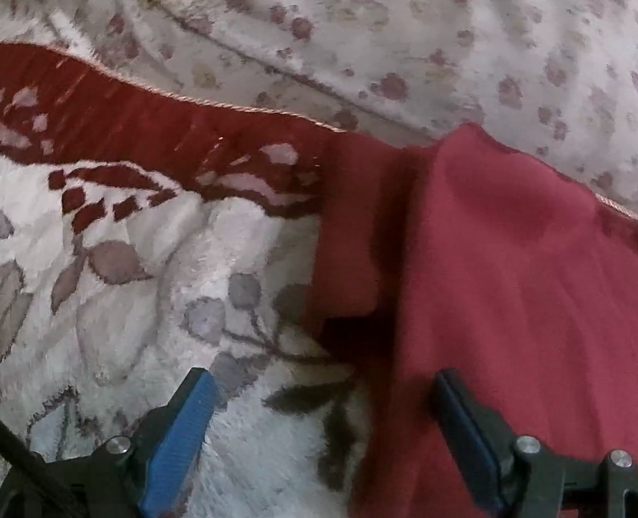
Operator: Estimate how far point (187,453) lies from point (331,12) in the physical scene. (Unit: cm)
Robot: 32.6cm
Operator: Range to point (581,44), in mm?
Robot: 230mm
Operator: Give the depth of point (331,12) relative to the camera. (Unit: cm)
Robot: 25.4cm
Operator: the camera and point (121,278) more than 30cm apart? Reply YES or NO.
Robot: NO
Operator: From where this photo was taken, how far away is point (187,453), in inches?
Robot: 3.3in
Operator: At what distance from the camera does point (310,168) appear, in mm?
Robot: 261mm
